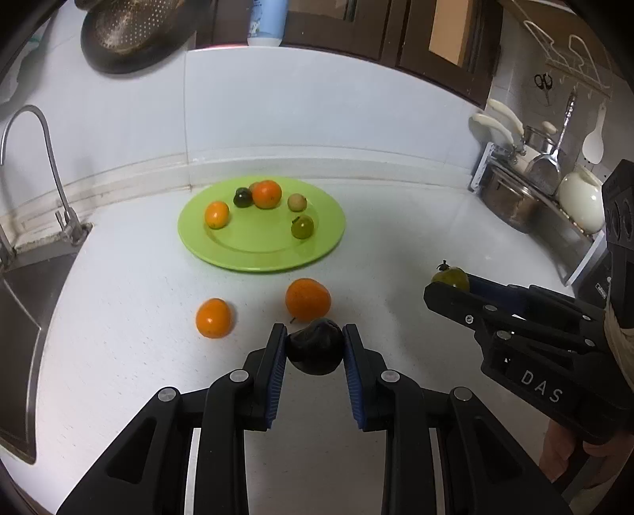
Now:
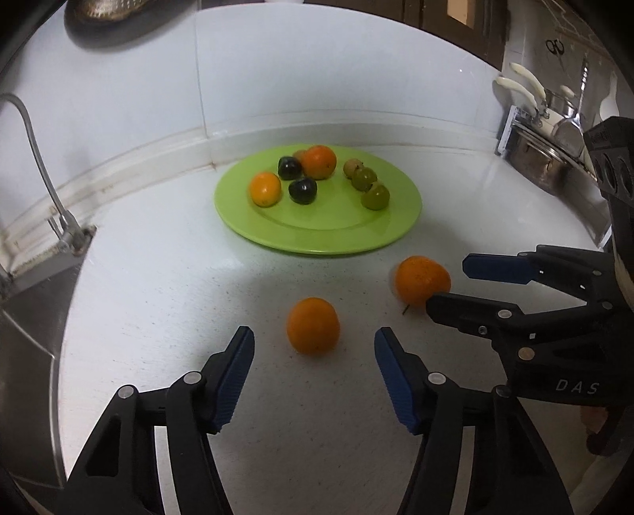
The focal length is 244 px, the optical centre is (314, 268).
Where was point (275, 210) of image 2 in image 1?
[222, 232]
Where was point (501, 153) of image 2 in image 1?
[474, 190]
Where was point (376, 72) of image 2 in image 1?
[342, 110]
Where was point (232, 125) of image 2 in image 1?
[209, 154]
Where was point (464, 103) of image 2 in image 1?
[436, 140]
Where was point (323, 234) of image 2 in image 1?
[249, 255]
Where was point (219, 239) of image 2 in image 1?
[177, 250]
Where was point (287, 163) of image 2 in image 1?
[241, 193]
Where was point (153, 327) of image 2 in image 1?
[119, 307]
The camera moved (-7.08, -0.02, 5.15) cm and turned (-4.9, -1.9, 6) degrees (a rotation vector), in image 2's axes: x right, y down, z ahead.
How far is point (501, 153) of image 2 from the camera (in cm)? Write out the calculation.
Same point in image 1: (474, 190)
Lens distortion: too large to triangulate
Depth by eye ≈ 47.7 cm
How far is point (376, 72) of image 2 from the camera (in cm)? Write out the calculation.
Same point in image 1: (342, 110)
Lens distortion: too large to triangulate
Depth by eye ≈ 29.2 cm
